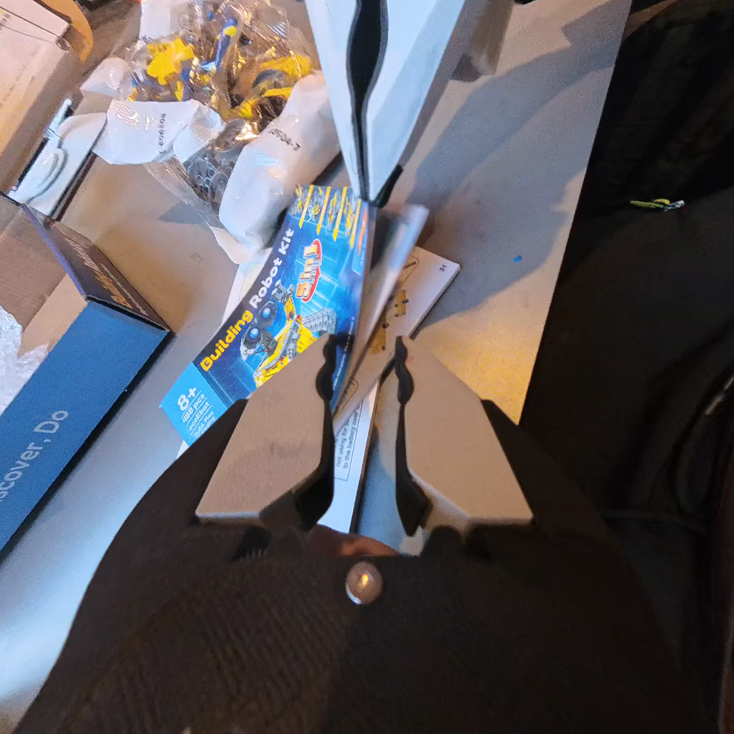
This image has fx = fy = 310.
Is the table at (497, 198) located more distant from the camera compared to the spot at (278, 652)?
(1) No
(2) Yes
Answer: (2)
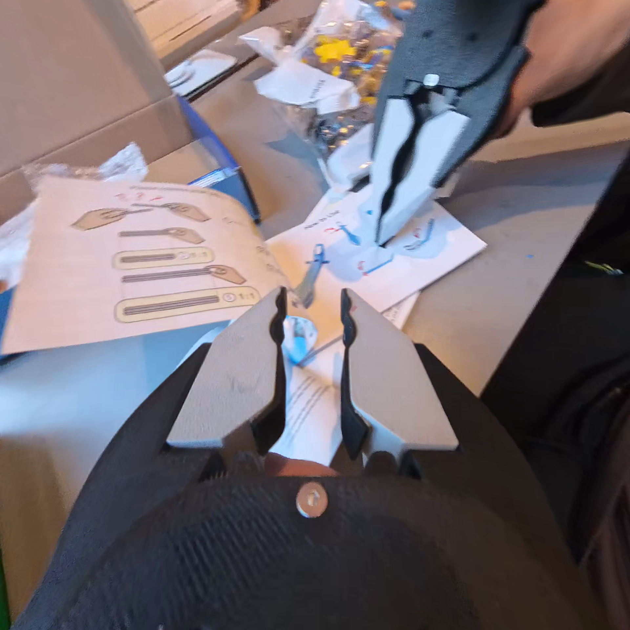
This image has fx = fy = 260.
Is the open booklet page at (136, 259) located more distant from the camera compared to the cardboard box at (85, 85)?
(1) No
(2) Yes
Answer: (1)
